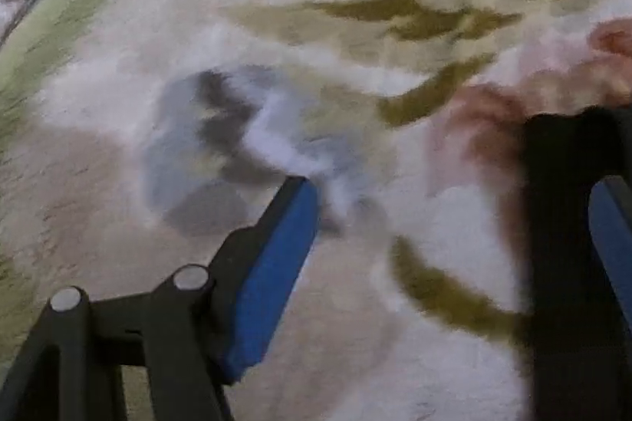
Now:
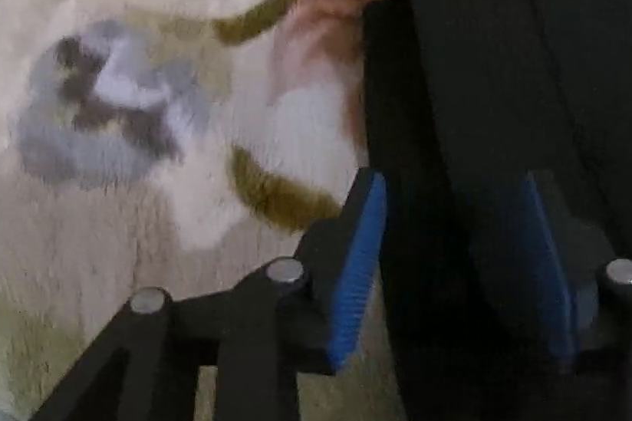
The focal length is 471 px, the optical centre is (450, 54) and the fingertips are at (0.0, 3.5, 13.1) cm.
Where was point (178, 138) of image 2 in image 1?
[340, 217]
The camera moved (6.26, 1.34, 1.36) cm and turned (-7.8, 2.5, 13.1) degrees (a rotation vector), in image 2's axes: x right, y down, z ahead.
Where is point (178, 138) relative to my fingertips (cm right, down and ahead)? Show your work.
In image 1: (340, 217)
Lens distortion: too large to triangulate
Estimated depth ~ 14.4 cm
Right of the camera ~ -9.6 cm
Down from the camera ~ 2.9 cm
Offset = (right, down, depth) - fingertips = (-9.6, 2.9, 14.4) - (0.0, 3.5, 13.1) = (-9.6, -0.6, 1.3) cm
If I closed now, would that point be between the fingertips? no
